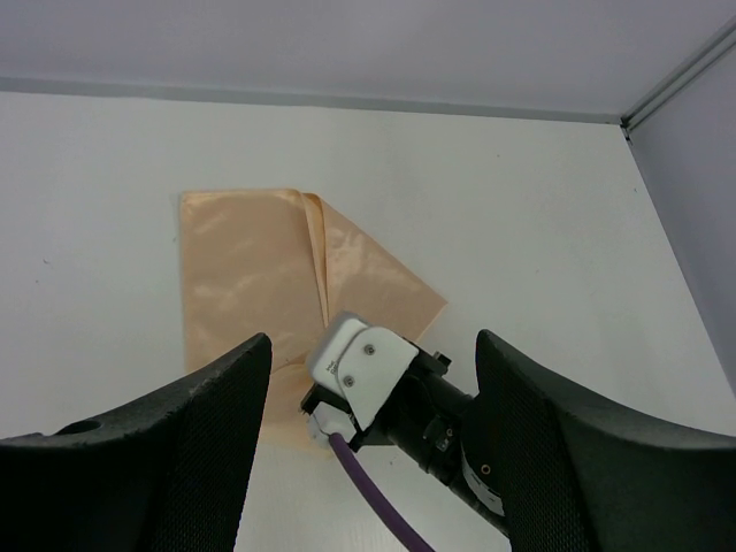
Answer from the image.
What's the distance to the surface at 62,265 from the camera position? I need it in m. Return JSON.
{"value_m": 0.484}
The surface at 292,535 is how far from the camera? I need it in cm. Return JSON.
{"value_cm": 45.6}
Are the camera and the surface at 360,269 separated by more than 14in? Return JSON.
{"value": true}
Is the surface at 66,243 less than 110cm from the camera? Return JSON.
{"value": true}
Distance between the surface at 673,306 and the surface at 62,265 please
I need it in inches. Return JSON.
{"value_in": 33.4}
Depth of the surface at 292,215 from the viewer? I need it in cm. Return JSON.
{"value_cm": 58.0}
